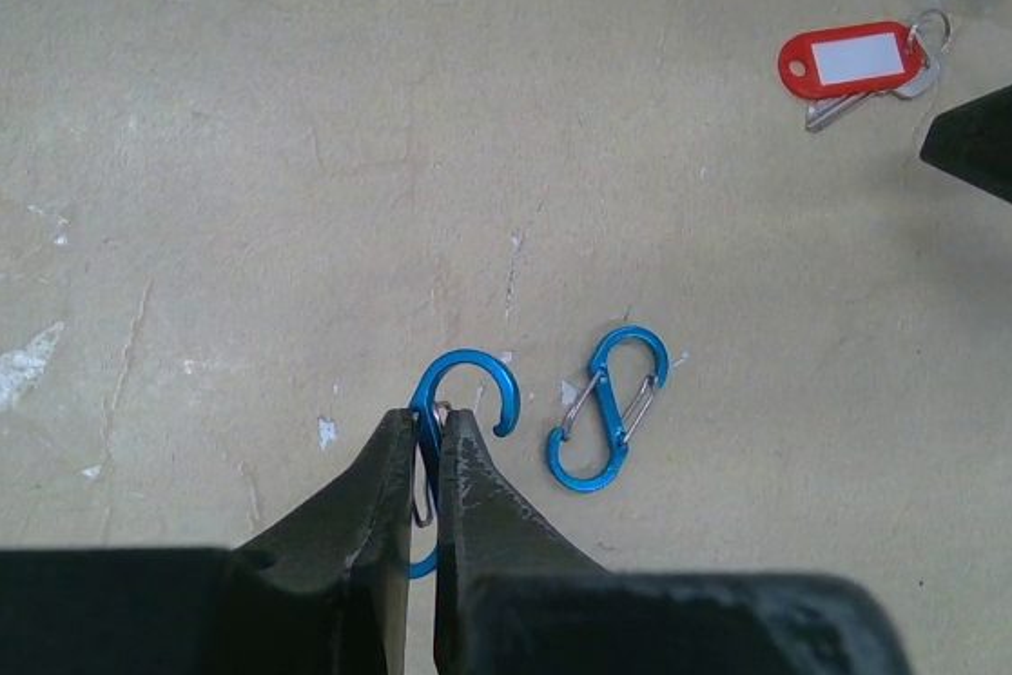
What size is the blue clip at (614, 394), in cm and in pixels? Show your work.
True size ≈ 5.2 cm
Edge pixels: (566, 487), (648, 331)
Size in the image = √((648 − 566)² + (487 − 331)²) = 176 px
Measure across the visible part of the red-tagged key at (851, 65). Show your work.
True size ≈ 2.2 cm
Edge pixels: (846, 28), (855, 92)
Size in the image = √((855 − 846)² + (92 − 28)²) = 65 px
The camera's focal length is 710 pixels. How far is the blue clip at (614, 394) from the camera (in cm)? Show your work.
Depth = focal length × true size ÷ size in the image = 710 × 5.2 ÷ 176 = 21.0 cm
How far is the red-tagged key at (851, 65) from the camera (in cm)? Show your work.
Depth = focal length × true size ÷ size in the image = 710 × 2.2 ÷ 65 = 24.0 cm
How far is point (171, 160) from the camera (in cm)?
20.1
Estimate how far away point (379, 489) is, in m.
0.10
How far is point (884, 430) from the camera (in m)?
0.22
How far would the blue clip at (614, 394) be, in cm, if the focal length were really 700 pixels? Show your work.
Depth = focal length × true size ÷ size in the image = 700 × 5.2 ÷ 176 = 20.7 cm
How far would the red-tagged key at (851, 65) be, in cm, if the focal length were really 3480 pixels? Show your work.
Depth = focal length × true size ÷ size in the image = 3480 × 2.2 ÷ 65 = 117.8 cm
